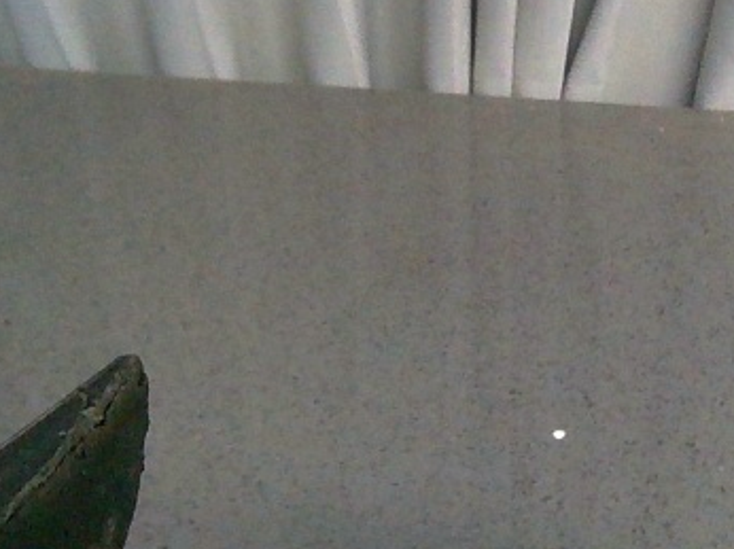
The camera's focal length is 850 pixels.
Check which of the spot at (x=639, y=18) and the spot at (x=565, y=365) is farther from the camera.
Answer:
The spot at (x=639, y=18) is further away.
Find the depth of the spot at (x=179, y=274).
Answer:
Around 52.4 centimeters.
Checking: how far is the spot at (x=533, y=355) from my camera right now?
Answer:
It's 44.5 centimeters away.
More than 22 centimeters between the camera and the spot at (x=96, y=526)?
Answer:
no
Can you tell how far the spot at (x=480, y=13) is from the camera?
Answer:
I'd say 63.7 centimeters.
